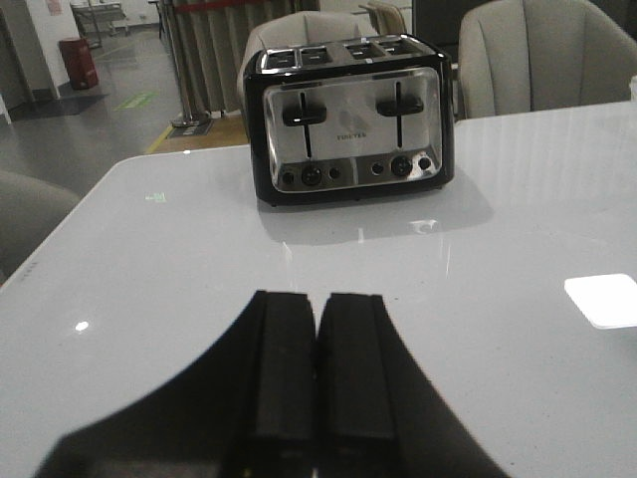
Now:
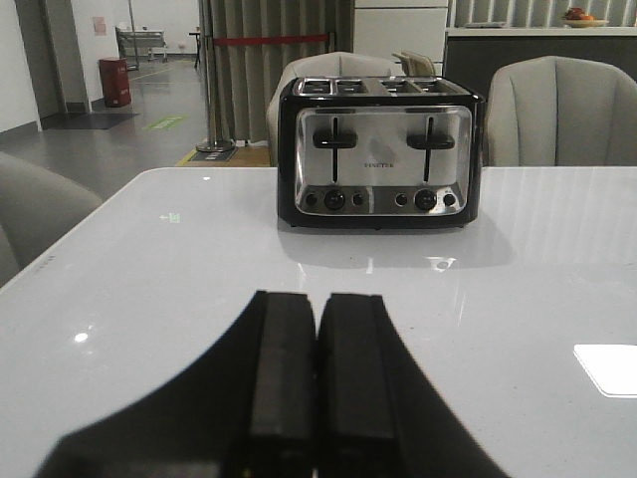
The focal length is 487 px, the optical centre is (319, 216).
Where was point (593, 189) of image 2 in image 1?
[567, 132]
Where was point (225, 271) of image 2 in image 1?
[210, 260]
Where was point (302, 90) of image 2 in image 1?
[266, 64]
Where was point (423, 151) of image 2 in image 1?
[394, 118]
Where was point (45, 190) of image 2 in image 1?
[19, 196]
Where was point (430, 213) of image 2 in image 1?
[407, 179]
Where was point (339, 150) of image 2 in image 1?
[310, 126]
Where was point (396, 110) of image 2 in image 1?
[363, 78]
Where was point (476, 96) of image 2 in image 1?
[441, 54]
